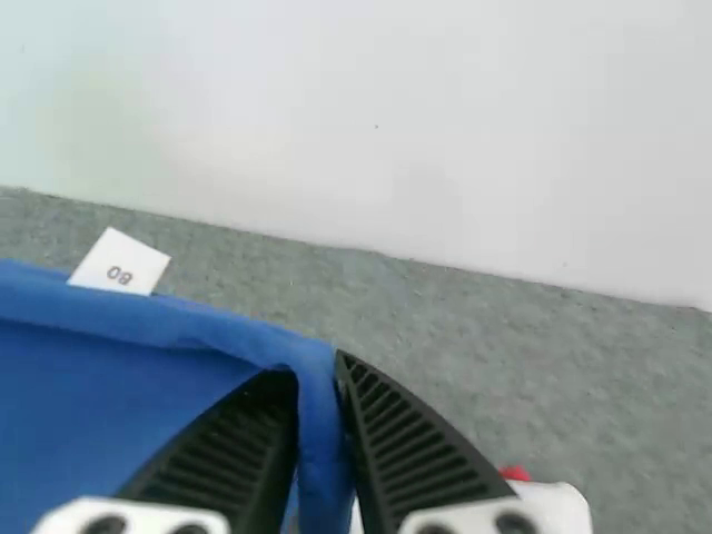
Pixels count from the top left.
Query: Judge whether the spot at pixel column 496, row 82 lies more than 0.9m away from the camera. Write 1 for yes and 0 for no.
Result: 0
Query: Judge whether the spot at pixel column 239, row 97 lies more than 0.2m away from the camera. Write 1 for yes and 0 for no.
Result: 1
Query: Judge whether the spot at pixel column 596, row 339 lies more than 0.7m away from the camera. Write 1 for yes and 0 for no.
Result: 0
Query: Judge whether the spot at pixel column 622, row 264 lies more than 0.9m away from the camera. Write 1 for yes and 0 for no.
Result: 0
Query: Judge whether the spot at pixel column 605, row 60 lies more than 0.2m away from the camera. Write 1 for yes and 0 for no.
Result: 1
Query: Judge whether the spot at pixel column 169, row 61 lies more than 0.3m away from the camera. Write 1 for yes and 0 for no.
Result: 1
